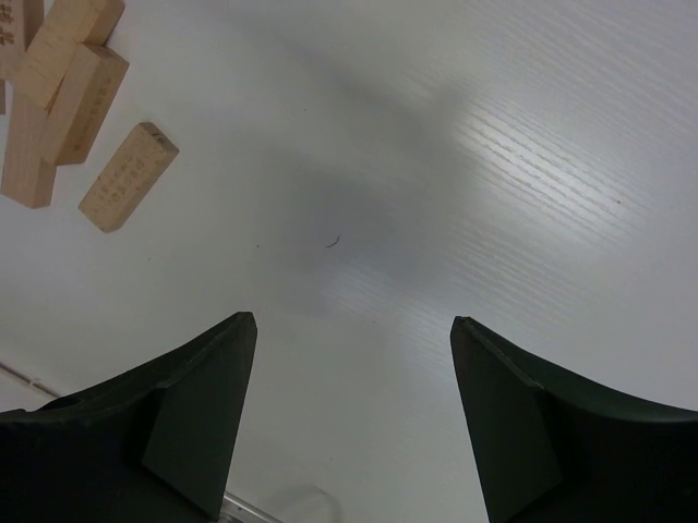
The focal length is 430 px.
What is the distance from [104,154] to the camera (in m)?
0.273

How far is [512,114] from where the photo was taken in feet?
0.741

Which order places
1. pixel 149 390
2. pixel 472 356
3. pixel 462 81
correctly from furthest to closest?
1. pixel 462 81
2. pixel 472 356
3. pixel 149 390

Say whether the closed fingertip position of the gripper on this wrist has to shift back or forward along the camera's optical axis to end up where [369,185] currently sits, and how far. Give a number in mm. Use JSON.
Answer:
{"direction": "forward", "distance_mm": 102}

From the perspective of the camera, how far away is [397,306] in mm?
272

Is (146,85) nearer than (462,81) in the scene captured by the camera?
No

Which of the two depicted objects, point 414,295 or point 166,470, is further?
point 414,295

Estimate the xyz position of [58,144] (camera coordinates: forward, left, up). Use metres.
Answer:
(0.251, 0.177, 0.073)

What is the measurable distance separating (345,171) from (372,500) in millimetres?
248

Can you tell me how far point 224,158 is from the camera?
0.855 ft

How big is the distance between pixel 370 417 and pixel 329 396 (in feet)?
0.106

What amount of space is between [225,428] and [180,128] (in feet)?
0.666

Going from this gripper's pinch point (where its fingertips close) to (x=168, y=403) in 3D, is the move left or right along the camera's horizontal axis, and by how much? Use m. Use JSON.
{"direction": "left", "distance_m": 0.034}

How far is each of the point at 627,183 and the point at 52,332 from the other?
40.3 cm

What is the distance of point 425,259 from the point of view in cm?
25.9

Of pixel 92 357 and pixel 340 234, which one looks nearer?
pixel 340 234

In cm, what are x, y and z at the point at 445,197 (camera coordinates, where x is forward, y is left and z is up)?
(24.6, -5.1, 4.0)

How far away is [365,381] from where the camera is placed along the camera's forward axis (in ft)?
0.963

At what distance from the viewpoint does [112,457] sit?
0.065 meters

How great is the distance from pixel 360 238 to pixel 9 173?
23.2 centimetres

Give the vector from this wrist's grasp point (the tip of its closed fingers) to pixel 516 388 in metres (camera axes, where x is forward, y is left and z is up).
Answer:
(-0.058, -0.037, -0.004)

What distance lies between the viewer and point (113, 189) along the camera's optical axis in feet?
0.871

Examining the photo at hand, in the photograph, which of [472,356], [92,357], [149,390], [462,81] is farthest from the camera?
[92,357]

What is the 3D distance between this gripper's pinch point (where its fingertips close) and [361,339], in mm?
137

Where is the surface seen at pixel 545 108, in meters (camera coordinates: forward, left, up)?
(0.222, -0.099, 0.083)

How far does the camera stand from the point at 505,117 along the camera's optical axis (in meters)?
0.227

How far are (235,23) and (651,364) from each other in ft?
1.025
